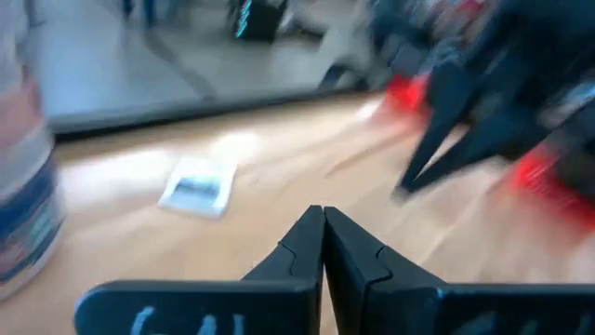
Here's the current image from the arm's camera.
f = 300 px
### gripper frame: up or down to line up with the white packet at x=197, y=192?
down

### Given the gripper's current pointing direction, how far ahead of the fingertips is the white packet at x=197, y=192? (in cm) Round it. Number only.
15

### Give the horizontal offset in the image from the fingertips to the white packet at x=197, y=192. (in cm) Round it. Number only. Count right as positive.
-10

